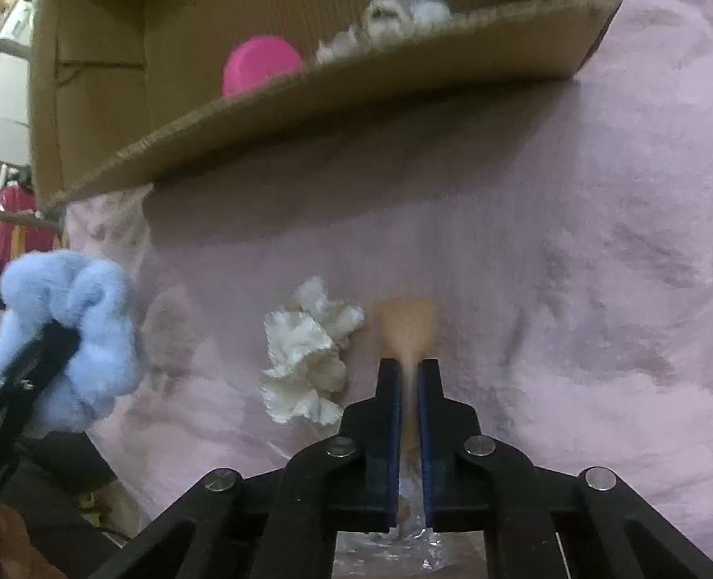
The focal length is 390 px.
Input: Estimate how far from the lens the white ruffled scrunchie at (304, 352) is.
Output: Somewhere near 129 mm.
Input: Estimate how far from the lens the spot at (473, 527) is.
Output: Somewhere near 63 mm.
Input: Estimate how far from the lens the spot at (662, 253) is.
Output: Somewhere near 93 mm.
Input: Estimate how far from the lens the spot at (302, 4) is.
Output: Somewhere near 166 mm.
